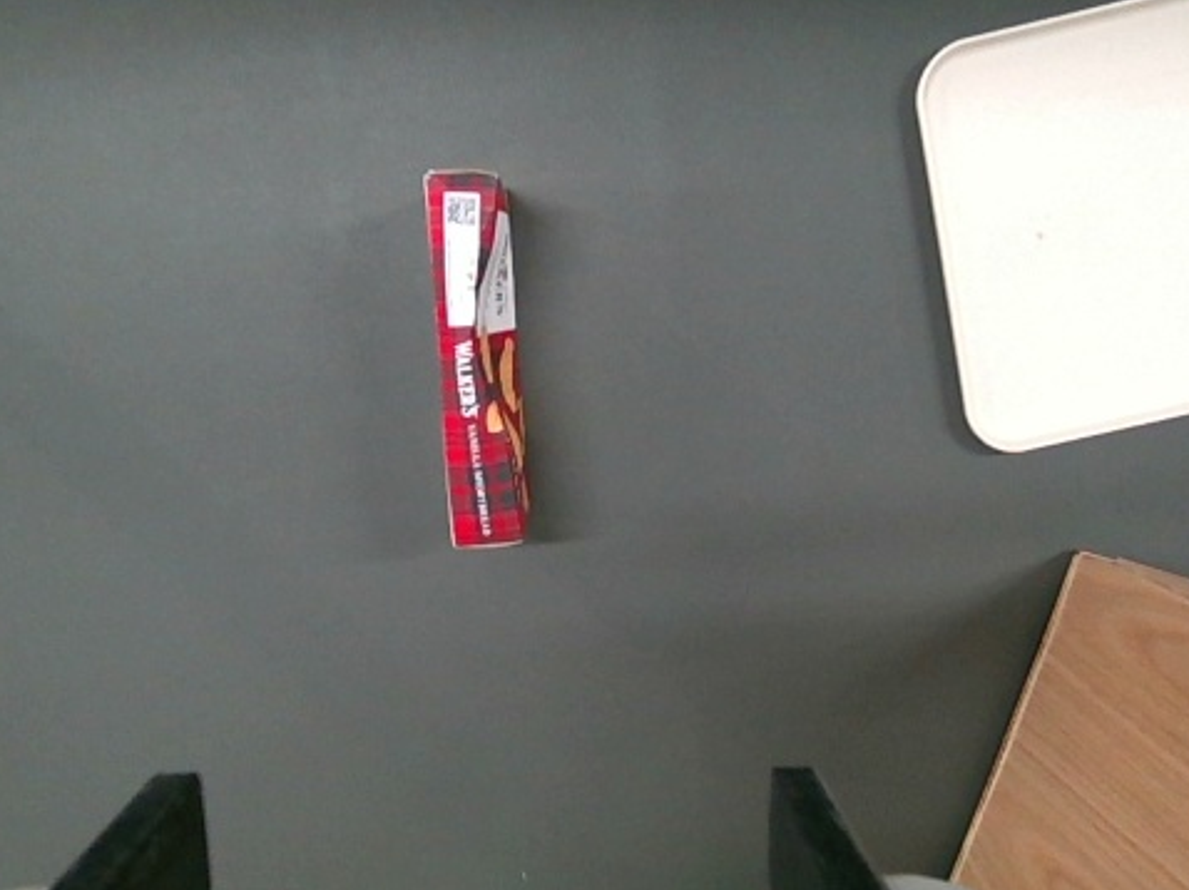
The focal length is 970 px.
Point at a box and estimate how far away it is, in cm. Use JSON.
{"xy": [463, 200], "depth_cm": 52.6}
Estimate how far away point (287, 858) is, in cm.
70.9
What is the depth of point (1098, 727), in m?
0.589
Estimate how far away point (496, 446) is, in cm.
54.9
